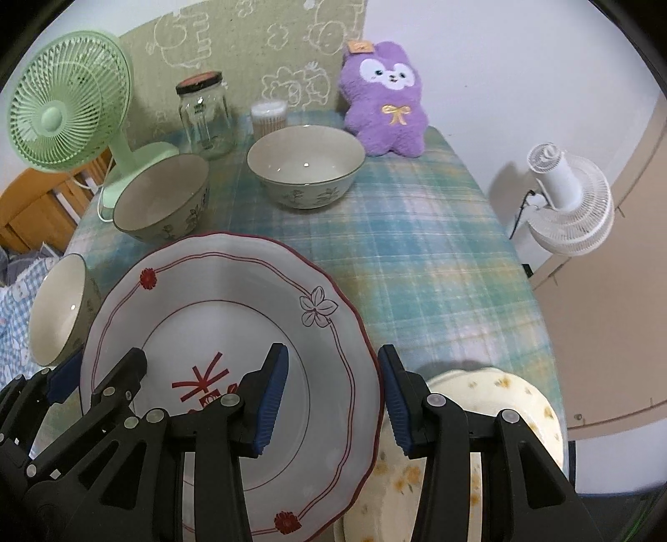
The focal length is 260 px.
For this image, determine the depth of the pale yellow-flowered plate at (500, 400). Use a full sentence. Answer: The pale yellow-flowered plate at (500, 400) is at a depth of 14.9 centimetres.
Find the depth of the blue-green plaid cloth at (417, 234). Use a full sentence. Answer: Seen from the camera, the blue-green plaid cloth at (417, 234) lies at a depth of 28.6 centimetres.
how much deeper in the frame is pixel (335, 143) than pixel (145, 308)
Tell me briefly. Answer: Relative to pixel (145, 308), pixel (335, 143) is further back by 14.6 centimetres.
Is pixel (455, 267) more remote from the camera than pixel (479, 137)? (Y/N) Answer: N.
Pixel (492, 127) or the purple plush bunny at (386, 97), farther from camera? Use a full sentence. Answer: Looking at pixel (492, 127) and the purple plush bunny at (386, 97), the one further back is pixel (492, 127).
